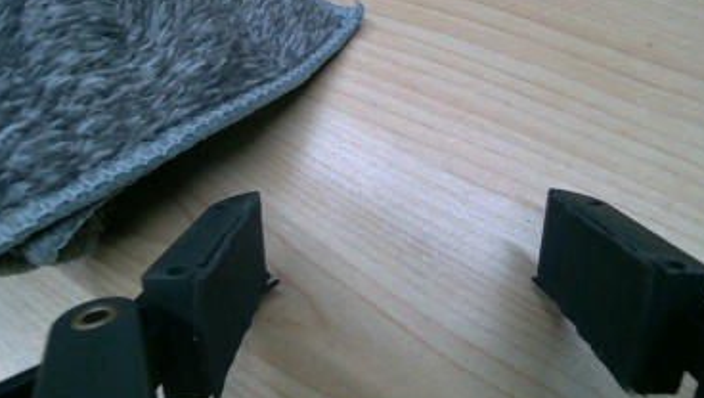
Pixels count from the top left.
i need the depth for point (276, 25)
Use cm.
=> Point (276, 25) sits about 13.5 cm away.
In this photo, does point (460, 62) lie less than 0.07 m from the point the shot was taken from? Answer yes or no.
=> no
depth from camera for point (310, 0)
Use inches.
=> Approximately 5.8 in.
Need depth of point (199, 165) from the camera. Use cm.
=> The camera is 12.7 cm from point (199, 165).
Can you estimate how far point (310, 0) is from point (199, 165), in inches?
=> Straight line: 2.8 in.
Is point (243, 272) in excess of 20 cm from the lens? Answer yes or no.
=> no
